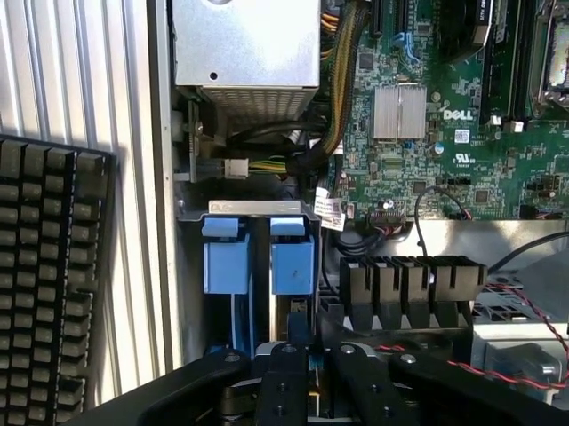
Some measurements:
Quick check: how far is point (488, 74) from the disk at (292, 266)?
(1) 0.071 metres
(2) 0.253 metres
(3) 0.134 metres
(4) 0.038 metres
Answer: (2)
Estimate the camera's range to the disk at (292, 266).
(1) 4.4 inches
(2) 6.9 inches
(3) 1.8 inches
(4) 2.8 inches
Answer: (2)
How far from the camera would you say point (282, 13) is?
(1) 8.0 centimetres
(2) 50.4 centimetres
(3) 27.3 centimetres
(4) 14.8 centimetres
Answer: (4)
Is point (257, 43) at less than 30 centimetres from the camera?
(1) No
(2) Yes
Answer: (2)
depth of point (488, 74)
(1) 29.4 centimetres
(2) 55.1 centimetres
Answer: (1)
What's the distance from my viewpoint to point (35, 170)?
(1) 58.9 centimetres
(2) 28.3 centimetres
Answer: (2)
